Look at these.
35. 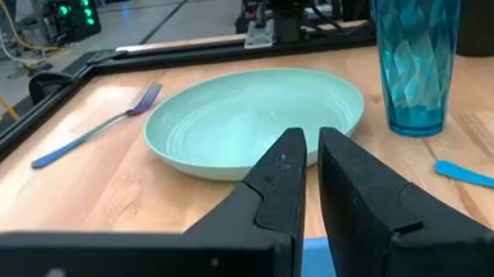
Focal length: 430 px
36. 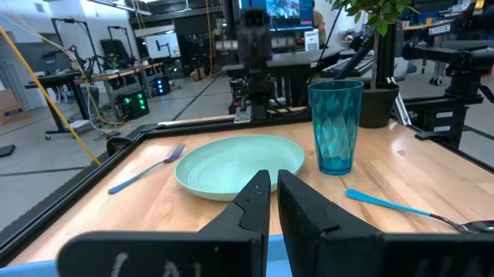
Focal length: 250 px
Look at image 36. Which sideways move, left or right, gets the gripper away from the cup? Left.
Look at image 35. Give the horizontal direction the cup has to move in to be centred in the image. Left.
